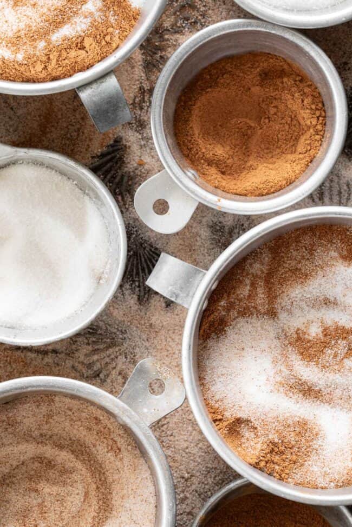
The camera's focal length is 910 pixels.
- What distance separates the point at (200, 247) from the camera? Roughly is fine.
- About 29 centimeters from the camera.
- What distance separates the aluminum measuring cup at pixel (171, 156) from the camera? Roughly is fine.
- About 27 centimeters from the camera.
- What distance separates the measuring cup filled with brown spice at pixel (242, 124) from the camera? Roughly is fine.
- About 27 centimeters from the camera.
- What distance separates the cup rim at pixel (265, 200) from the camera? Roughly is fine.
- About 27 centimeters from the camera.
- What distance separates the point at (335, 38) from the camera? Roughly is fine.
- About 28 centimeters from the camera.
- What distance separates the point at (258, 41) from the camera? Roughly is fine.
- About 27 centimeters from the camera.
